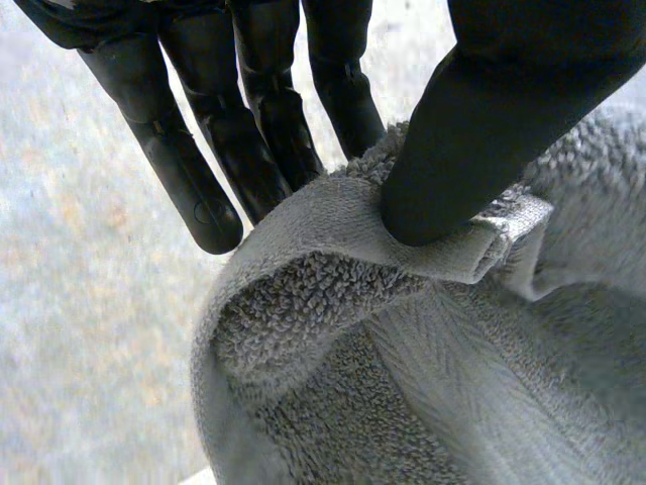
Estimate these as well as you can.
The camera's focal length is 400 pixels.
1. Let me know the depth of the surface at (388, 98).
A) 73 cm
B) 36 cm
A
2. In this picture, how far from the camera is the surface at (101, 469)?
A) 16 cm
B) 30 cm
C) 57 cm
D) 9 cm
C
3. Please report the distance between the lens and the surface at (15, 245).
A) 55 cm
B) 114 cm
A
4. How far apart, point to point, are the surface at (388, 98) and the surface at (101, 469)?
A) 76 cm
B) 200 cm
C) 325 cm
D) 123 cm
A
